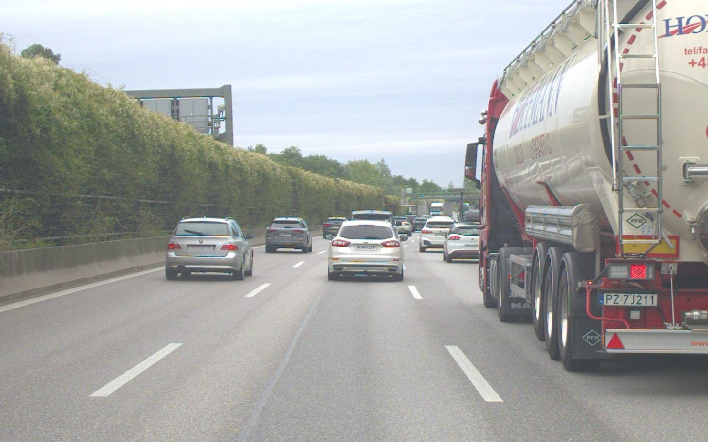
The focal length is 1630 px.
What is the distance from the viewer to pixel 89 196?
1509 inches

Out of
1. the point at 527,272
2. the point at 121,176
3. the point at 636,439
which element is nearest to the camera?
the point at 636,439

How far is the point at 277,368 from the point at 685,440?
601cm

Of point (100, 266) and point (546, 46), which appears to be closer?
point (546, 46)

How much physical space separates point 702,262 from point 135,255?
30291 millimetres

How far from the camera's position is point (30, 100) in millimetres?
31439

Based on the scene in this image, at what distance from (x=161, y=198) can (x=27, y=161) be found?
1844 cm

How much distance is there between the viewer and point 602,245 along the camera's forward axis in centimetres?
1446

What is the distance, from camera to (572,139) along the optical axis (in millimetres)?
16891

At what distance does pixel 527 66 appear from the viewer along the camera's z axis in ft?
75.8

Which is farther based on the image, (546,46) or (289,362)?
(546,46)

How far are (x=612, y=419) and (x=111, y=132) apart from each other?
30.7 m

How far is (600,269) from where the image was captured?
14956 mm

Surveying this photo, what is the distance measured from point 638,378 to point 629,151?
1.89 m

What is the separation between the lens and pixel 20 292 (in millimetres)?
28273

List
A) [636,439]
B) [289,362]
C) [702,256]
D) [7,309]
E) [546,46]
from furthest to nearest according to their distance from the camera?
[7,309], [546,46], [289,362], [702,256], [636,439]

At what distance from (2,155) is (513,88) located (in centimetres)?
1073

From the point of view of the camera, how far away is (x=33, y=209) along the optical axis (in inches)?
1155

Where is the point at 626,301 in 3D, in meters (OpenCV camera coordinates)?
(2.16, 0.64, 12.95)

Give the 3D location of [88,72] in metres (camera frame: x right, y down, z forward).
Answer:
(-6.31, -3.51, 38.98)

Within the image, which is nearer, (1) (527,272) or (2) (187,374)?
(2) (187,374)

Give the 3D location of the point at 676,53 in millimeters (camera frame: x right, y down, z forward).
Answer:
(2558, -1319, 12935)

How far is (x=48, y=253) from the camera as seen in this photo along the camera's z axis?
105 ft
